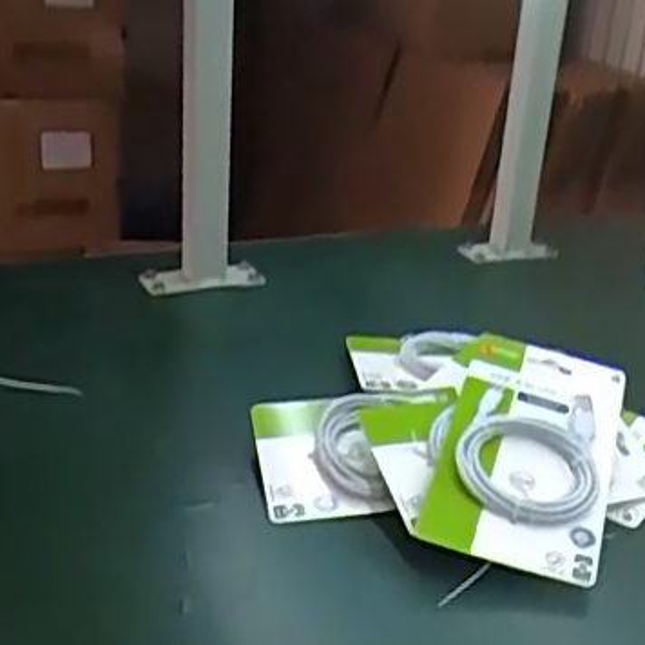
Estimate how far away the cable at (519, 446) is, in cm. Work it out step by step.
Edges: (535, 346), (503, 566)
Actual size ≈ 13.0 cm
Size in the image = √((535 − 503)² + (566 − 346)²) = 222 px
Focal length ≈ 1020 px
Depth = focal length × actual size / size in the image = 1020 × 13.0 / 222 = 59.7 cm
